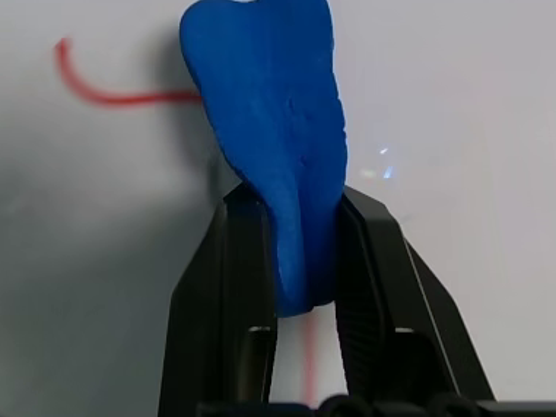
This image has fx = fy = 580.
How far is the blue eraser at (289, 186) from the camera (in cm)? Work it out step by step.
Real span: about 6.5 cm
Edge pixels: (249, 0), (315, 305)
Span in the image = sqrt((315 - 249)^2 + (305 - 0)^2) = 312 px
Depth = focal length * real span / span in the image = 580 * 6.5 / 312 = 12.1 cm
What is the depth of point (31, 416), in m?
0.179
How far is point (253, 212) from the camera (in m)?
0.106
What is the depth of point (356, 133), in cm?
15.2
